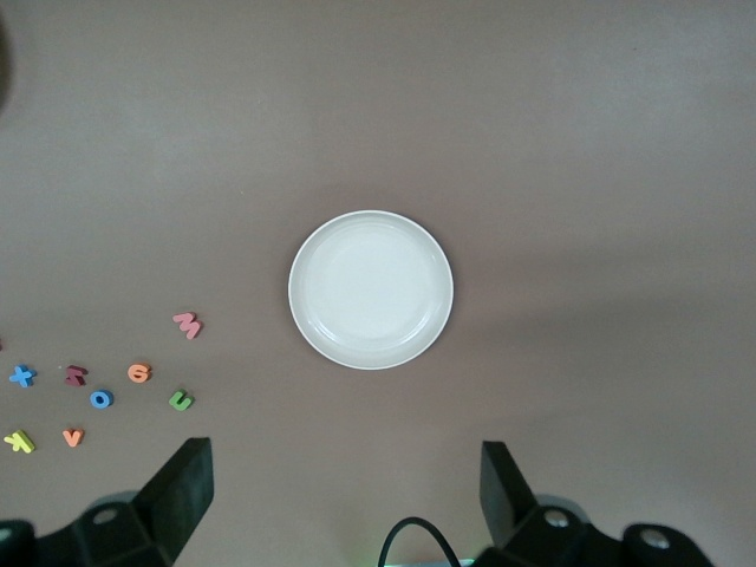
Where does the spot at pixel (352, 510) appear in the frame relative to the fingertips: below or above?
below
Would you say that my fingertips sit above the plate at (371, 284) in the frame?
no
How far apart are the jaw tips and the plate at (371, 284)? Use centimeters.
approx. 41 centimetres
